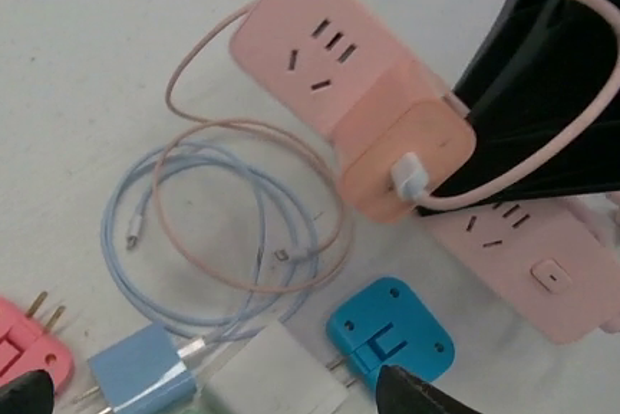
Sweeping a sheet leftward across the whole view, which ends up covered last: the white block adapter at 274,396 or the peach boxy charger plug at 404,151?
the white block adapter

Suppose the left side of the image were blacked out. Would the peach boxy charger plug at 404,151 be hidden?
no

If the image were displayed upside down on a monitor, which of the peach boxy charger plug at 404,151 or the loose blue square adapter at 389,331 would a viewer see further up the screen?
the loose blue square adapter

If a tool sweeps the loose blue square adapter at 389,331 rightward in the camera image, does the loose blue square adapter at 389,331 get closer to the white block adapter at 274,396?
no

